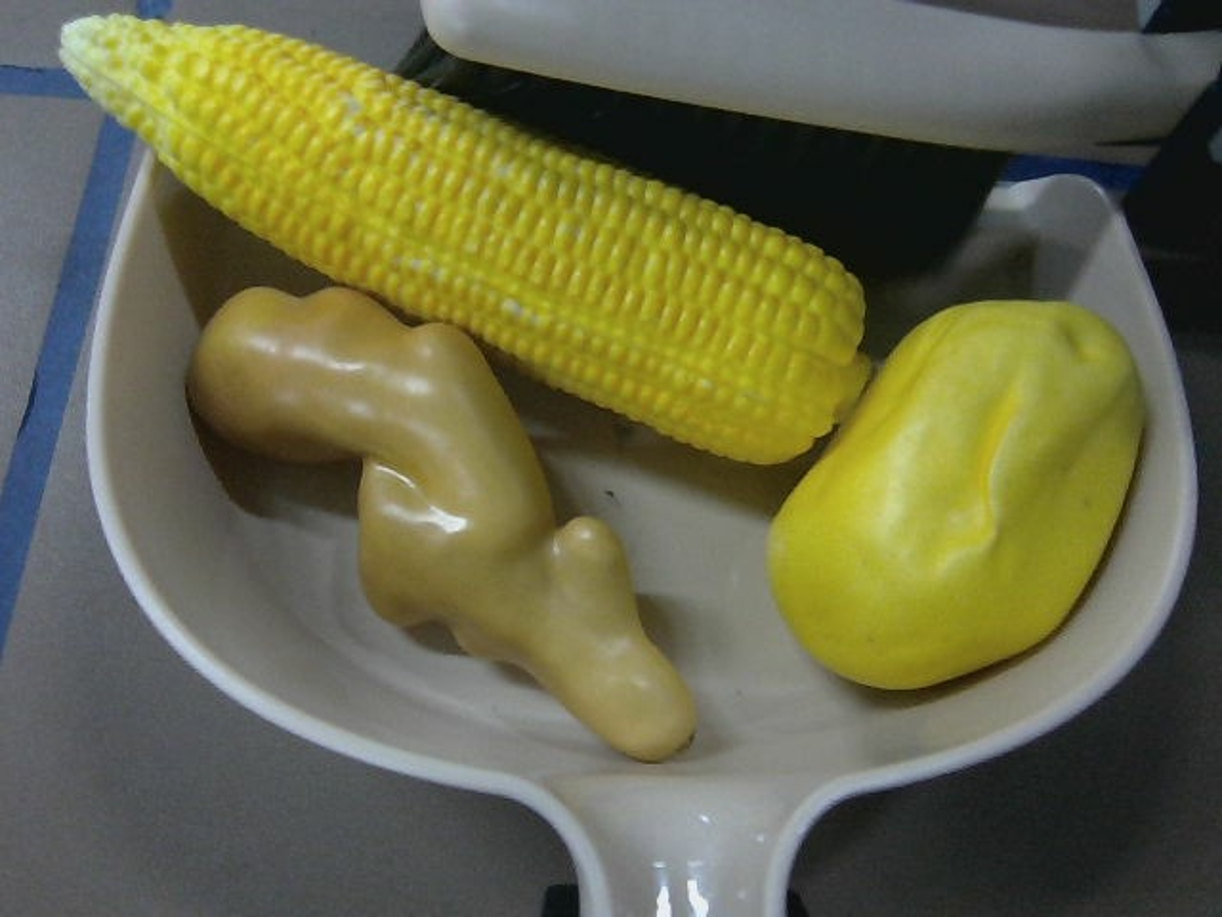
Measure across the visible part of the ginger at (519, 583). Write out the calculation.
True size: about 13.2 cm
Endpoints: (256, 289), (672, 754)
Size in pixels = sqrt((672 - 256)^2 + (754 - 289)^2) = 624 px
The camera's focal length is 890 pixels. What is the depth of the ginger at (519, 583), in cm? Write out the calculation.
Distance = focal length * true size / size in pixels = 890 * 13.2 / 624 = 18.8 cm
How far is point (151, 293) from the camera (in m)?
0.19
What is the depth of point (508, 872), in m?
0.19
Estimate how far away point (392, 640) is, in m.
0.20
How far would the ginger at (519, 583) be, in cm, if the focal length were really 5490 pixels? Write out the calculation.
Distance = focal length * true size / size in pixels = 5490 * 13.2 / 624 = 116.1 cm
